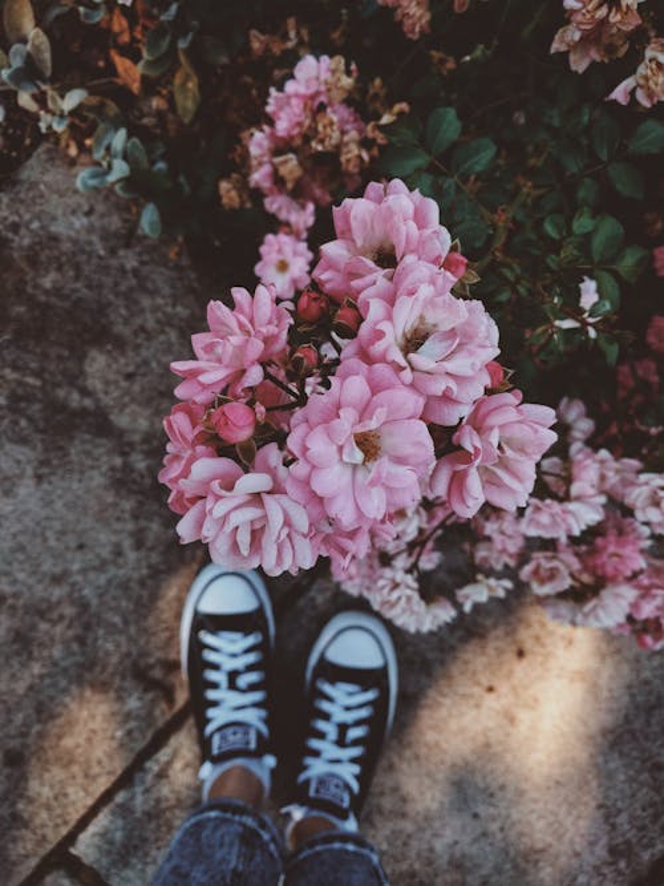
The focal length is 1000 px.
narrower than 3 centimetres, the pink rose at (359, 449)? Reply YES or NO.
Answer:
NO
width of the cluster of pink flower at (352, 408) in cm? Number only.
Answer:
18.3
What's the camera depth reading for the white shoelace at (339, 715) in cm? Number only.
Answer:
89.7
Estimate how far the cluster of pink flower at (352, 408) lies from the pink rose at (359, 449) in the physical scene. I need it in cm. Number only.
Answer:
2.1
